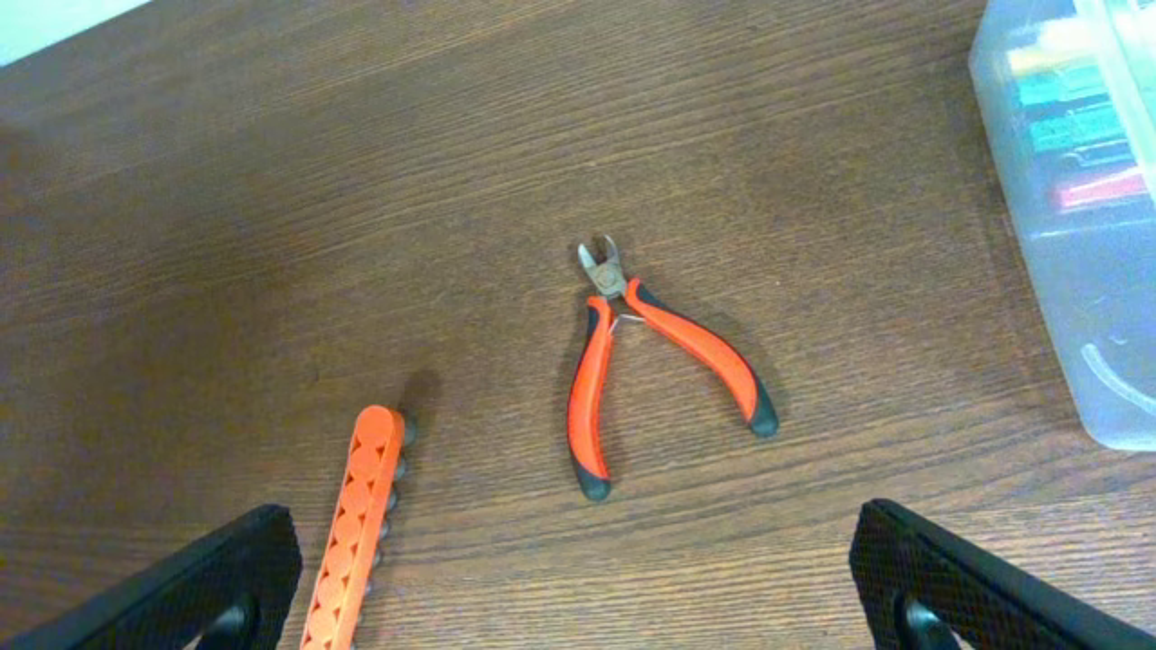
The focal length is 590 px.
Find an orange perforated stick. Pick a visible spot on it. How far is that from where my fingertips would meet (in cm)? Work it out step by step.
Where the fingertips would meet: at (573, 534), depth: about 9.5 cm
Orange perforated stick: at (380, 430), depth: about 25.2 cm
Forward = object depth - fingertip depth = 25.2 - 9.5 = 15.7 cm
Right of the fingertips: about -8.5 cm
Down from the fingertips: about 1.1 cm
Straight-line distance = sqrt(forward^2 + right^2 + down^2) = sqrt(15.7^2 + (-8.5)^2 + 1.1^2) = 17.9 cm
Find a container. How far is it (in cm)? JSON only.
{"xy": [1093, 174], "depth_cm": 15.0}
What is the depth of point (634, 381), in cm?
24.6
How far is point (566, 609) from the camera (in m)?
0.230
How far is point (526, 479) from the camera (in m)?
0.249
